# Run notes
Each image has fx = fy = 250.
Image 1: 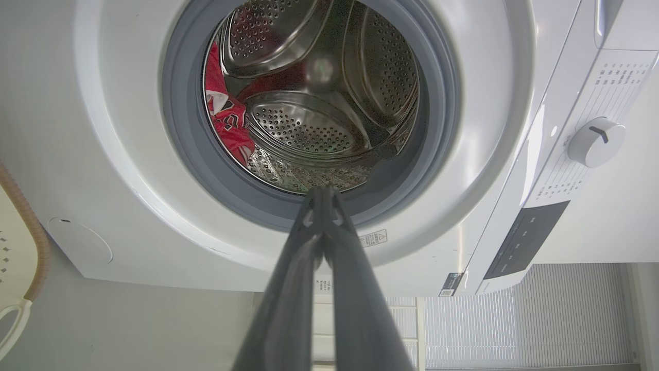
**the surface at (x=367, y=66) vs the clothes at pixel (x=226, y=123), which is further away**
The surface at (x=367, y=66) sits farther back.

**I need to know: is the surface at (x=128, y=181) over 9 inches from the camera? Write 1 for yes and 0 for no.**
1

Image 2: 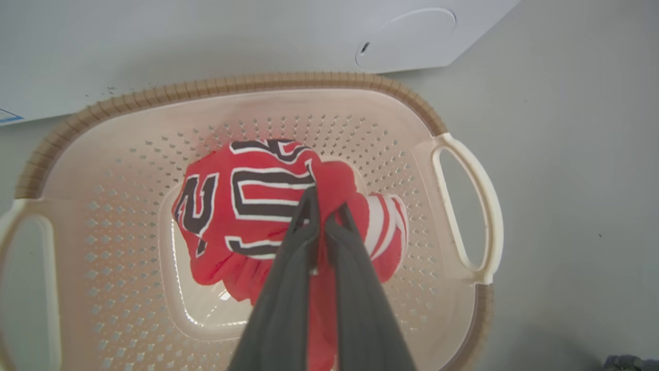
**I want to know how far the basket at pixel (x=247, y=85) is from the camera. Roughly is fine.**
8 inches, roughly.

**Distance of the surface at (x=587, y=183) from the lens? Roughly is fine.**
16 inches from the camera.

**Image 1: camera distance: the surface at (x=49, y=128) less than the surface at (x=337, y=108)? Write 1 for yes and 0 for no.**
1

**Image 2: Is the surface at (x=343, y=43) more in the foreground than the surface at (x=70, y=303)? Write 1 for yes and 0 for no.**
0

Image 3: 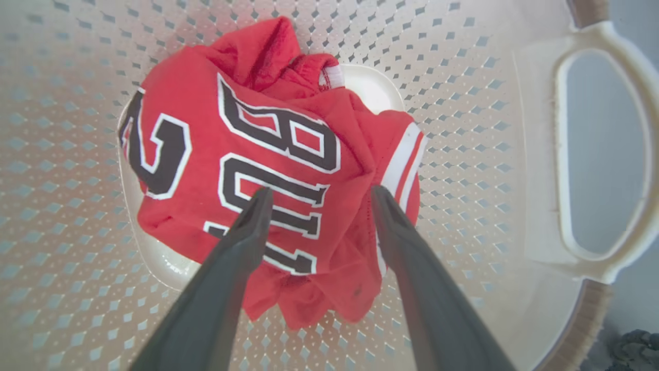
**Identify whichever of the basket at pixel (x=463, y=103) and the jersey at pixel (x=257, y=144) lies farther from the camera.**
The basket is further away.

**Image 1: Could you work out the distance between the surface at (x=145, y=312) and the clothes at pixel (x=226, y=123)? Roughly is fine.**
That's roughly 23 inches.

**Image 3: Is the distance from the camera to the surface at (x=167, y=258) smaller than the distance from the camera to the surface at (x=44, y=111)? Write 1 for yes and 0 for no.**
0

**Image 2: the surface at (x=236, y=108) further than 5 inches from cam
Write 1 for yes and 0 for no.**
1

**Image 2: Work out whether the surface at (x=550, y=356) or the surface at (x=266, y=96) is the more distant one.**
The surface at (x=550, y=356) is the farther one.

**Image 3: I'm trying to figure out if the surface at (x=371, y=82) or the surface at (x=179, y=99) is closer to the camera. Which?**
It's the surface at (x=179, y=99).

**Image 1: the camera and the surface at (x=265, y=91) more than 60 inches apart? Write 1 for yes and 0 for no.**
0

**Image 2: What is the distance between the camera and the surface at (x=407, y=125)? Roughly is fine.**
The camera is 10 inches from the surface at (x=407, y=125).

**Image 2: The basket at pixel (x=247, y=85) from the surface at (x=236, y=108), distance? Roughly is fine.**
Looks like 1 inch.

